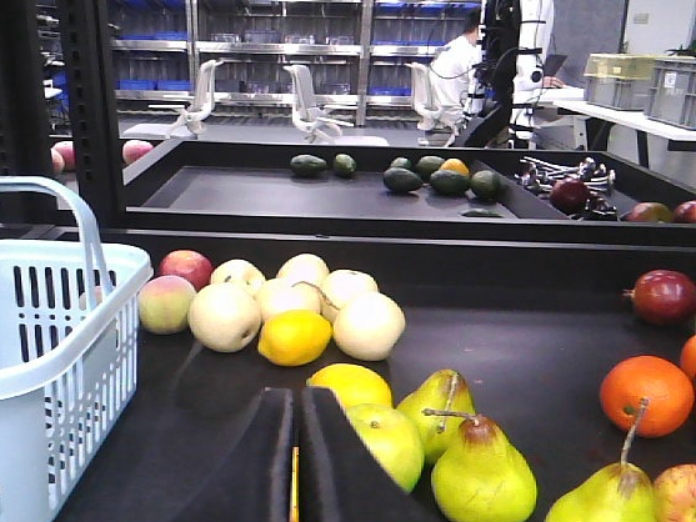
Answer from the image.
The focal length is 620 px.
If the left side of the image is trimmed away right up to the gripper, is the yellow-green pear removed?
No.
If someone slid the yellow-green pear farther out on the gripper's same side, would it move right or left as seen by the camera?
Right.
